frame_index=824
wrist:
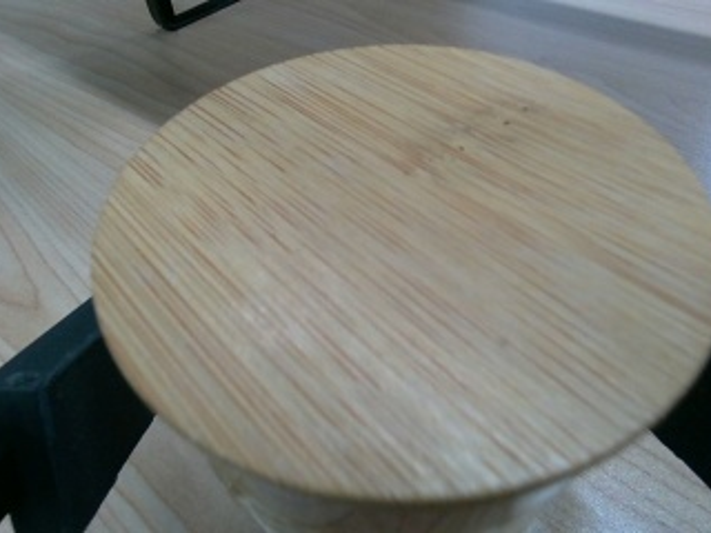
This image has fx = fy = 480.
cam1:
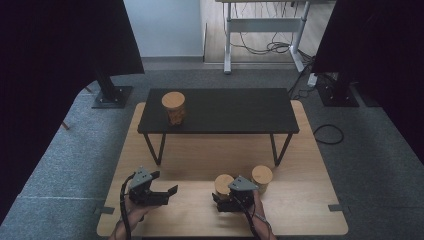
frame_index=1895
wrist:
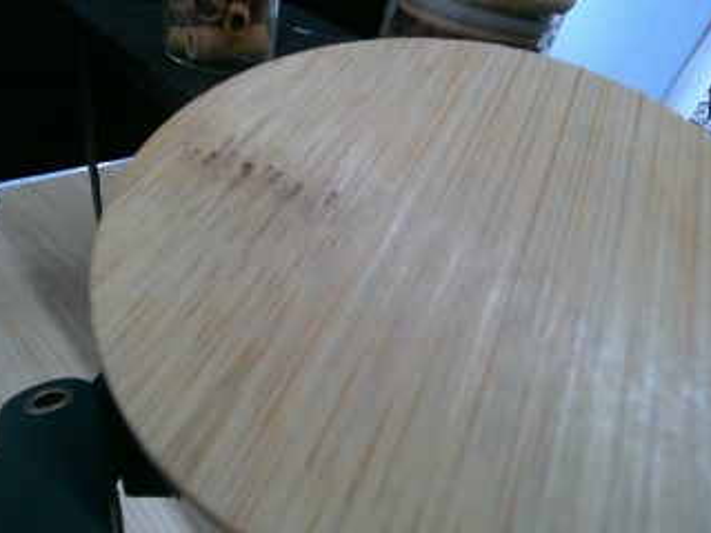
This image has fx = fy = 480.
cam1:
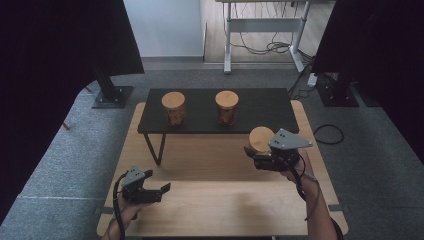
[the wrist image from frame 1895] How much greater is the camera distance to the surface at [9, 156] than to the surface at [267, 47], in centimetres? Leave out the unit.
83.9
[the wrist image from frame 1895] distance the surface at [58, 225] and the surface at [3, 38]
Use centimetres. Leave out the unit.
82.8
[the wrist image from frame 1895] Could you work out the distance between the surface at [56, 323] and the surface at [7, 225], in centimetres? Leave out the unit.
13.7
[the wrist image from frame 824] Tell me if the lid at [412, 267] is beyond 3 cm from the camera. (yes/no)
yes
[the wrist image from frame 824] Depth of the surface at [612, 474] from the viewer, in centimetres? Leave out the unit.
12.1
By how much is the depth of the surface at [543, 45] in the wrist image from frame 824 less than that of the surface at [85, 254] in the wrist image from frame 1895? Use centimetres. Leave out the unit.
16.1
